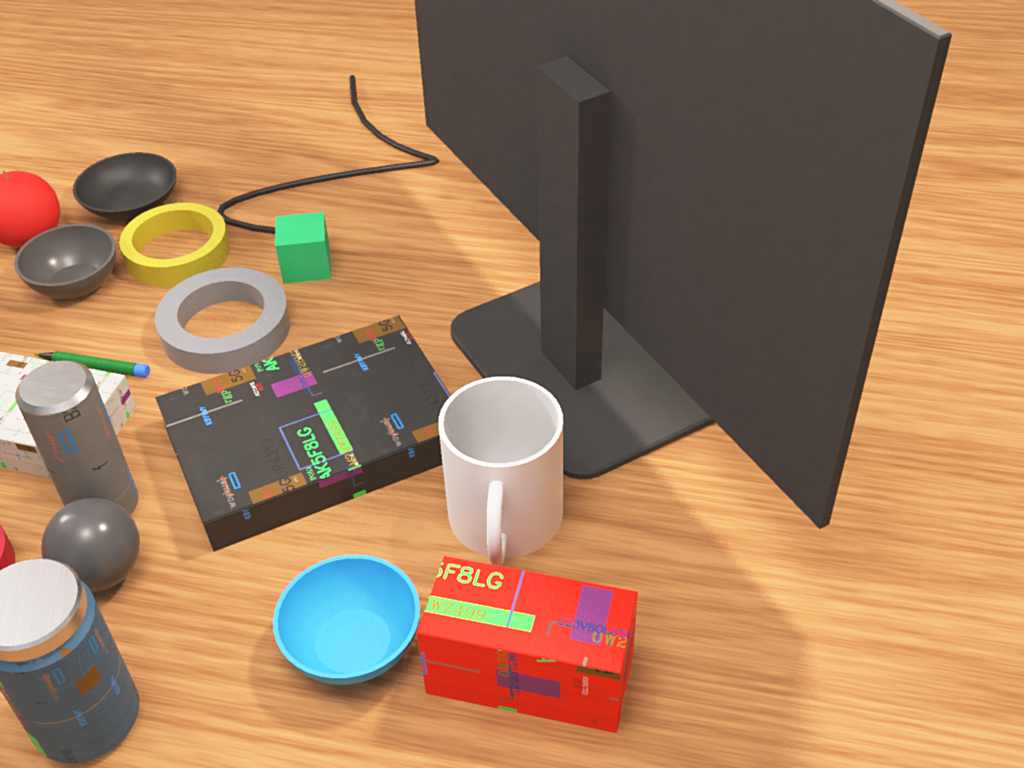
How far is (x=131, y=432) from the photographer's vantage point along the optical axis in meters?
0.974

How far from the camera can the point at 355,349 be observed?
987 mm

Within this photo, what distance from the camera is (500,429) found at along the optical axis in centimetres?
89.7

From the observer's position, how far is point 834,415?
2.332ft

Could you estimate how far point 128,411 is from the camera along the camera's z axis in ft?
3.221

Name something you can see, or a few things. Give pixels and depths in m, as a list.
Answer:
- marker (100, 363): 1.018 m

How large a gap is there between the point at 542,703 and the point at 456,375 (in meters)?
0.330

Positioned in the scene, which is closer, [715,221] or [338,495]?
[715,221]

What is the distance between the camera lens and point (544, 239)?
92.0 cm

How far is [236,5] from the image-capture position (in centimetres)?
149.3

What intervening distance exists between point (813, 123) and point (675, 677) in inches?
14.87

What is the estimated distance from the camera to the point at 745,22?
0.645m

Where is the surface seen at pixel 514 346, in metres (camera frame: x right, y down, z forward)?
(0.002, -0.032, 1.019)

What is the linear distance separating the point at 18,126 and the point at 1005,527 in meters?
1.074

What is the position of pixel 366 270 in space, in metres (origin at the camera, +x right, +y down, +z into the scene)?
(-0.136, -0.106, 1.113)

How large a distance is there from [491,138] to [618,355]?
0.212 meters

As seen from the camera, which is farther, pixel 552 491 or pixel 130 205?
pixel 130 205

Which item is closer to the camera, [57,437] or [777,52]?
[777,52]
